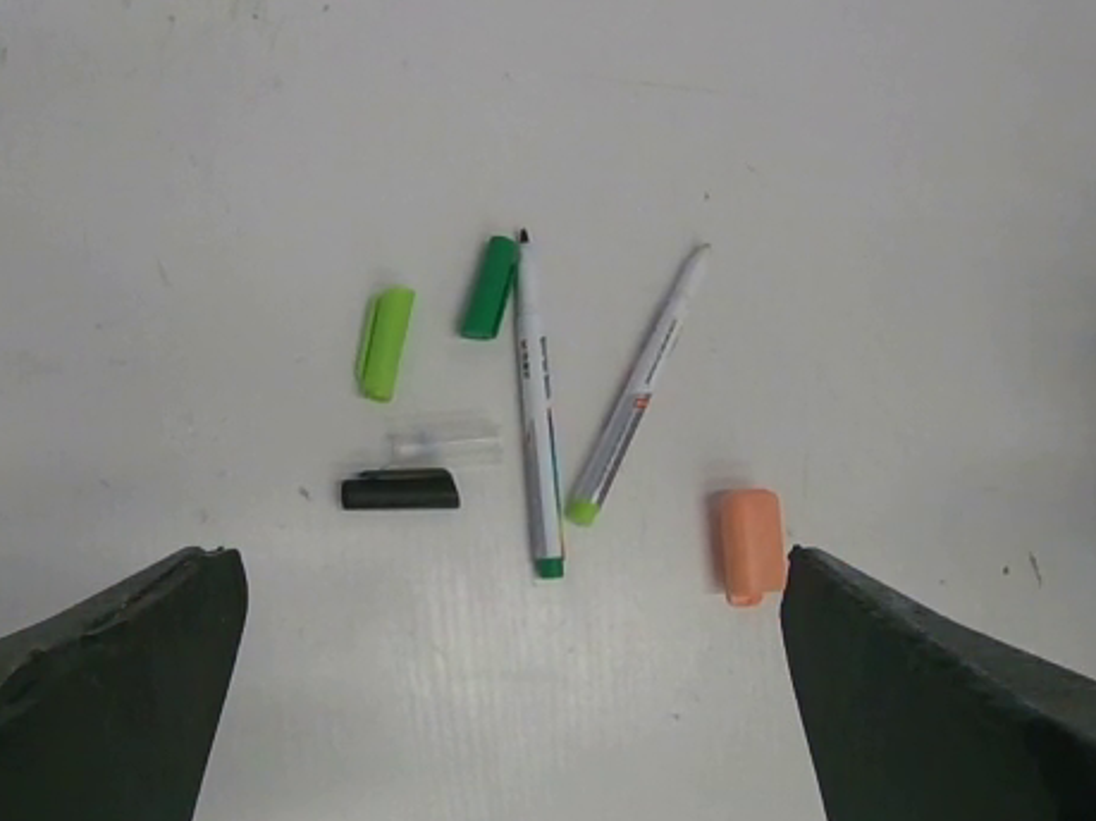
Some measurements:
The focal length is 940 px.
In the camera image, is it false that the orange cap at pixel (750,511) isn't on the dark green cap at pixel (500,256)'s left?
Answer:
no
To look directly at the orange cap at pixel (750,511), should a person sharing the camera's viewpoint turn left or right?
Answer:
right
